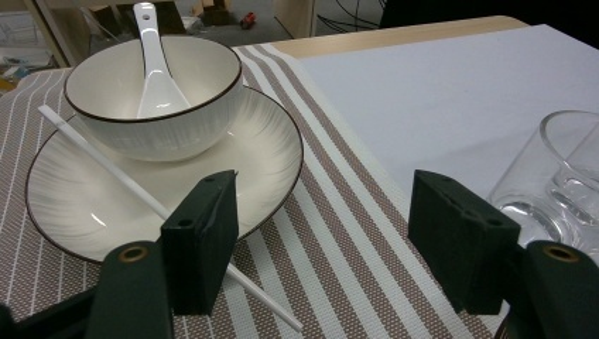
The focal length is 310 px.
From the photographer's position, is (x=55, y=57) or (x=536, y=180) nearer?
(x=536, y=180)

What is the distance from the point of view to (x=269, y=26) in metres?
2.056

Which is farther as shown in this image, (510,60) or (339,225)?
(510,60)

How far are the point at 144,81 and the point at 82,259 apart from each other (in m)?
0.139

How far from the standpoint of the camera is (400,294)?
0.620ft

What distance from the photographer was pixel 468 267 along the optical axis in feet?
0.236

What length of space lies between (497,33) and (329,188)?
1.433 ft

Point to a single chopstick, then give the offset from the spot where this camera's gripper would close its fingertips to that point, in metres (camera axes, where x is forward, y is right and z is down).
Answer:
(106, 163), offset (0.081, -0.132, -0.012)

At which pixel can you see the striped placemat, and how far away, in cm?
[332,233], 21.5 cm

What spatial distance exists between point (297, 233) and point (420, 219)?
12.9 cm

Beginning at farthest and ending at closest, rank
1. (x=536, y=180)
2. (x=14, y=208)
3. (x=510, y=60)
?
(x=510, y=60), (x=14, y=208), (x=536, y=180)

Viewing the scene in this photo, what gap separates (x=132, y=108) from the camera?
0.234 metres

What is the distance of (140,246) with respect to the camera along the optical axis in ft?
0.223

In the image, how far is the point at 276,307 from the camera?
0.158m

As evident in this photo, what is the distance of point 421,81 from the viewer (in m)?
0.364

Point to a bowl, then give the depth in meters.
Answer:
(168,137), 0.185 meters

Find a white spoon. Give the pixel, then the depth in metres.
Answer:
(151, 64), 0.237 metres

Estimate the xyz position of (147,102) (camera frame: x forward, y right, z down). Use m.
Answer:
(0.235, -0.116, -0.052)

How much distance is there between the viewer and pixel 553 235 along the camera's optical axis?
0.176m

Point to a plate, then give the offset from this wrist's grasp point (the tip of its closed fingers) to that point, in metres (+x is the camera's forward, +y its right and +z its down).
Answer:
(269,154), offset (0.137, -0.034, -0.020)

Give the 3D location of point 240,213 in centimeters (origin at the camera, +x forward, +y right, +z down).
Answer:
(21.8, -4.1, 3.1)

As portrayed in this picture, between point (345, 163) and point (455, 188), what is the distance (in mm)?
178
